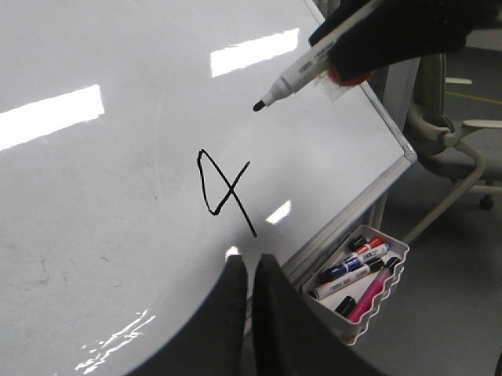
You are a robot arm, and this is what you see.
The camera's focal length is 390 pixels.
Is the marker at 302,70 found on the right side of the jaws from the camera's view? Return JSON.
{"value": true}
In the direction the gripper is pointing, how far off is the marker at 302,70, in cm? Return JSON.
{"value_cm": 13.3}
